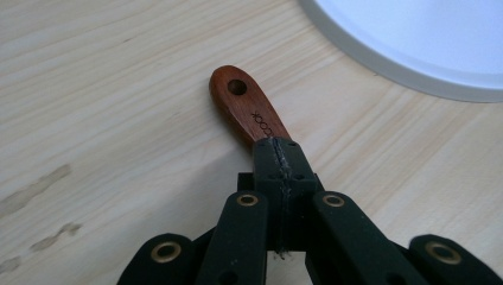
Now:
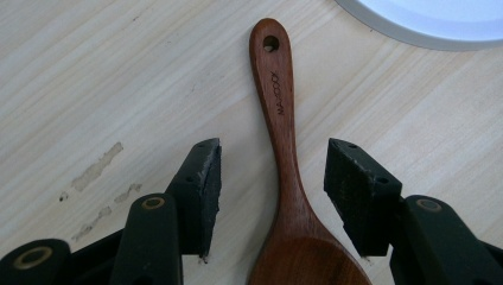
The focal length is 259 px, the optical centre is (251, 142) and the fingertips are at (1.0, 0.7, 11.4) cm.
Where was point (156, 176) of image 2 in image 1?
[105, 214]
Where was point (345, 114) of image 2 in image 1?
[359, 154]
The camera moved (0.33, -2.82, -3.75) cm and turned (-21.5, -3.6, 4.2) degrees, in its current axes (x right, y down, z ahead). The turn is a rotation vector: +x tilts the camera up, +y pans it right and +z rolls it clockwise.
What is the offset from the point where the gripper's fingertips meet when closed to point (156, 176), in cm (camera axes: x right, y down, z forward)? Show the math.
Same point in image 1: (105, 214)
Lens distortion: small
Without the rotation = (105, 214) rotated by (21.5, 3.6, -4.2) degrees = (133, 124)
Parallax in y = 124 - 176 = -52 px
Pixels from centre = 124 - 142 = -18 px
Depth = (focal length × move down - pixels from centre × move ahead) / parallax = (259 × (-2.82) - (-18) × (-3.75)) / (-52) = (-730.38 - 67.5) / (-52) = -797.88 / (-52) = 15.3 cm
Right of the camera = (x - centre x) × depth / focal length = (156 - 251) × 15.3 / 259 = -5.6 cm
Down from the camera = (y - centre y) × depth / focal length = (176 - 142) × 15.3 / 259 = 2.0 cm
From the fingertips = (right, down, depth) - fingertips = (-5.6, 2.0, 15.3) - (1.0, 0.7, 11.4) = (-6.6, 1.3, 3.9) cm
If I closed now, would that point be between the fingertips? no
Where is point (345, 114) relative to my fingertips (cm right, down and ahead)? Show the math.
Same point in image 1: (359, 154)
Lens distortion: small
Without the rotation = (359, 154) rotated by (21.5, 3.6, -4.2) degrees = (383, 43)
Parallax in y = 43 - 114 = -71 px
Pixels from centre = 43 - 142 = -99 px
Depth = (focal length × move down - pixels from centre × move ahead) / parallax = (259 × (-2.82) - (-99) × (-3.75)) / (-71) = (-730.38 - 371.25) / (-71) = -1101.63 / (-71) = 15.5 cm
Right of the camera = (x - centre x) × depth / focal length = (345 - 251) × 15.5 / 259 = 5.6 cm
Down from the camera = (y - centre y) × depth / focal length = (114 - 142) × 15.5 / 259 = -1.7 cm
From the fingertips = (right, down, depth) - fingertips = (5.6, -1.7, 15.5) - (1.0, 0.7, 11.4) = (4.6, -2.4, 4.1) cm
If I closed now, would that point be between the fingertips? no
